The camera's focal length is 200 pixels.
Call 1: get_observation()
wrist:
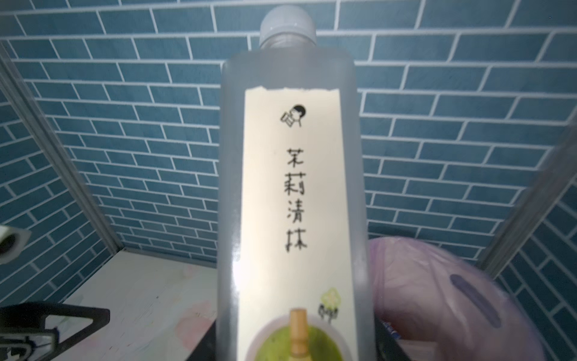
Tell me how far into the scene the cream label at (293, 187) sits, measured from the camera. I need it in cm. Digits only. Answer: 6.8
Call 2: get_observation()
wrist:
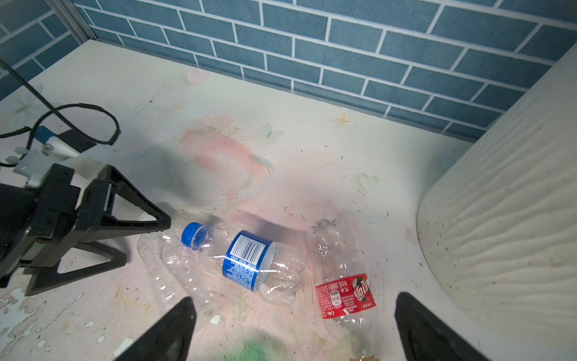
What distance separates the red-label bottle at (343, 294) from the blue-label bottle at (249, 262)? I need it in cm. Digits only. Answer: 10.4
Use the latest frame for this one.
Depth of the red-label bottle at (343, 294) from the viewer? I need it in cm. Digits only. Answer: 20.9
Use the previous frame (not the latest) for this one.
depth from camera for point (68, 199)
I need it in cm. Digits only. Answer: 65.2
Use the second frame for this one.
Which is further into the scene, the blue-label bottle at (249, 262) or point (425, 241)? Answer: point (425, 241)
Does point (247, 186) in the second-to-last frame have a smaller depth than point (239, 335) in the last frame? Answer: Yes.
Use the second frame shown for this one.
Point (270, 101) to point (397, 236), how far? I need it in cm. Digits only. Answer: 33.6
